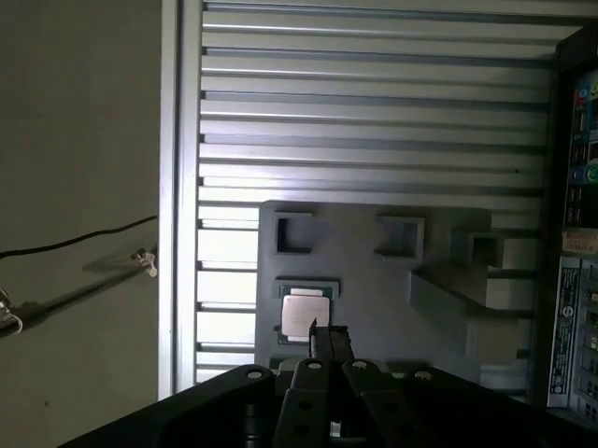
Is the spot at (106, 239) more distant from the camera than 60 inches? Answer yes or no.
no
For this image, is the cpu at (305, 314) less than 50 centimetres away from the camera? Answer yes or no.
yes
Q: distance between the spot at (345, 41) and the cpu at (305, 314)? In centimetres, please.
~25.2 centimetres
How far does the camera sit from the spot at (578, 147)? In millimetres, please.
Maybe 315 millimetres.
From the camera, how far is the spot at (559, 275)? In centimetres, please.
It's about 33.3 centimetres away.
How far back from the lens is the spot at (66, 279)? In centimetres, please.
Somewhere near 116.8 centimetres.
